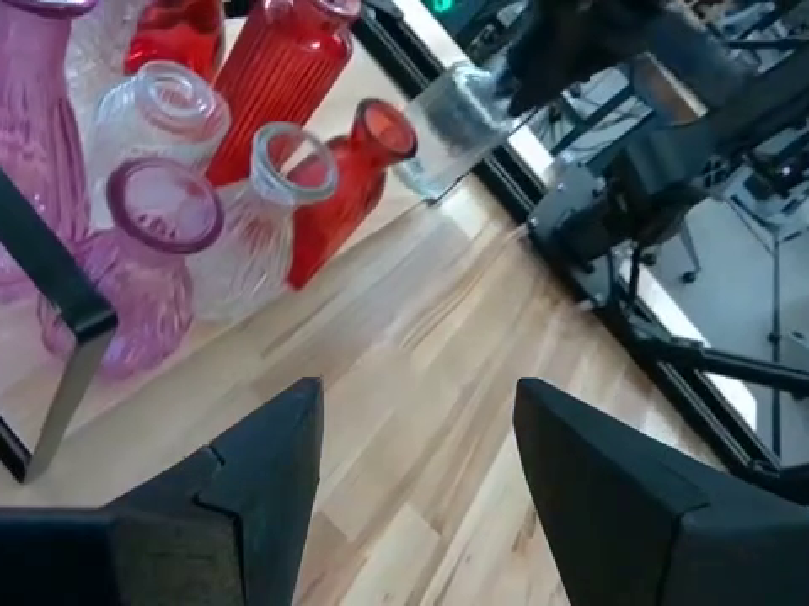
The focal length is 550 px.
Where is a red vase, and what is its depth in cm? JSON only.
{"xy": [290, 56], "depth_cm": 26.1}
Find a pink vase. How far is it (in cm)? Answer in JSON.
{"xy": [162, 199], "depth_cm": 17.6}
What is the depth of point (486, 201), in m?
0.59
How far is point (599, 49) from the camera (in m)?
0.31
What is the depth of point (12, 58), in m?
0.16
